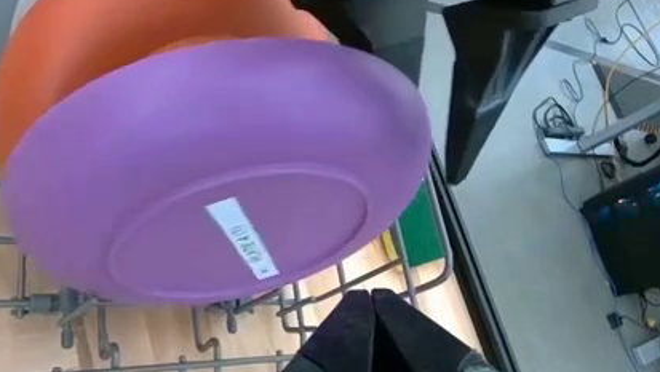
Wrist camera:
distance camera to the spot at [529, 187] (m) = 2.27
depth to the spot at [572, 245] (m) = 2.28
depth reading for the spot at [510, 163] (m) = 2.27
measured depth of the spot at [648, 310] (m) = 2.36
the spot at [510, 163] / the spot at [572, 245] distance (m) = 0.46
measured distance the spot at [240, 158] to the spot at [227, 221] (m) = 0.04
